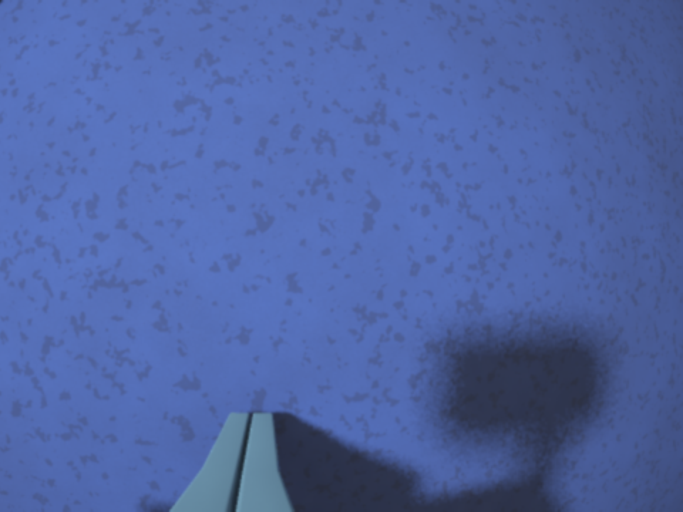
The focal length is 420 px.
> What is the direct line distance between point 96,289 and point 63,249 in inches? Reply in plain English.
As the crow flies, point 96,289 to point 63,249 is 0.6 inches.
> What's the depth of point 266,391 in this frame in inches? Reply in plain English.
The z-distance from the camera to point 266,391 is 4.6 inches.
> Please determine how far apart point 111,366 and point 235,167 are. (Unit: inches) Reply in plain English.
The actual distance between point 111,366 and point 235,167 is close to 2.7 inches.
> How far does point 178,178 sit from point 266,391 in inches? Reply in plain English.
From point 266,391 to point 178,178 it is 2.6 inches.
